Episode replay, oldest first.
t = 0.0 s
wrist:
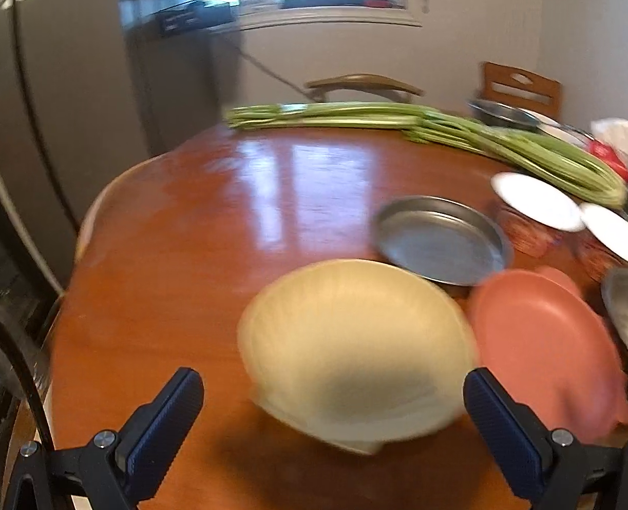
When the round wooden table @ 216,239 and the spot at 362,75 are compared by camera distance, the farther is the spot at 362,75.
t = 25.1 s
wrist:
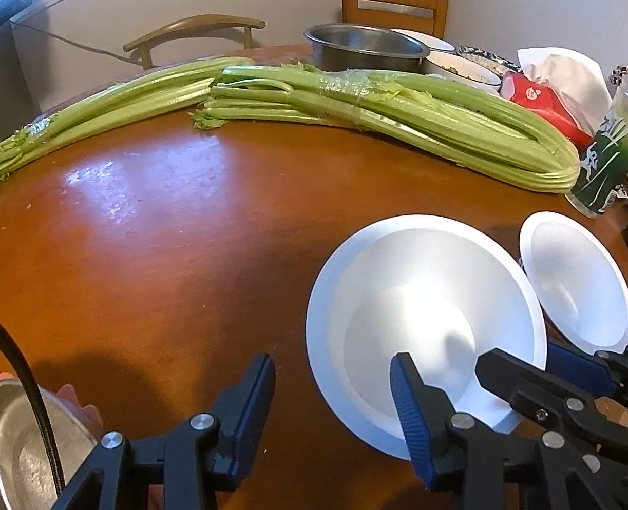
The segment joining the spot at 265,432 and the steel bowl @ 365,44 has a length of 466 millimetres.
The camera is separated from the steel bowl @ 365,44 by 374 millimetres.
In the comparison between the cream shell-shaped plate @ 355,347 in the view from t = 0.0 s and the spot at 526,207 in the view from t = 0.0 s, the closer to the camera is the cream shell-shaped plate @ 355,347 in the view from t = 0.0 s.
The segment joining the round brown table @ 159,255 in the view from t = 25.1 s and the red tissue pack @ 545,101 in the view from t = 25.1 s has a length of 423 millimetres.
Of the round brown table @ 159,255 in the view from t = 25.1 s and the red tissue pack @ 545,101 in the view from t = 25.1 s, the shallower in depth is the round brown table.
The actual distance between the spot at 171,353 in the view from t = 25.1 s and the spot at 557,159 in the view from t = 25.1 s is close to 361 millimetres.
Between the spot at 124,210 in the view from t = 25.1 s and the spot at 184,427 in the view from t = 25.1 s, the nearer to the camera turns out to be the spot at 184,427 in the view from t = 25.1 s.
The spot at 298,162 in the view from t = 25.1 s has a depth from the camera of 262 millimetres.
